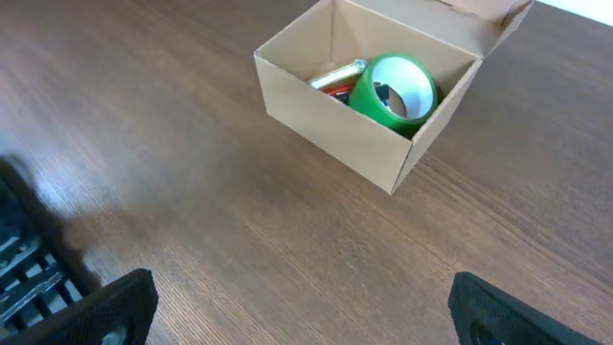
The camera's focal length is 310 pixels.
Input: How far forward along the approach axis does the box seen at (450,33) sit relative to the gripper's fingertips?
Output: Around 0.301 metres.
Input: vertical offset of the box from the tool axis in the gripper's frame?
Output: Up: 0.069 metres.
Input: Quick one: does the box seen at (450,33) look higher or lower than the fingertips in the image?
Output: Higher.
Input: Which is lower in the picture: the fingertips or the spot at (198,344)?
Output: The spot at (198,344).
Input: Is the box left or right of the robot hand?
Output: Right.
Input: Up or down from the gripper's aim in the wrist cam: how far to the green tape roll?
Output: Up: 0.027 metres.
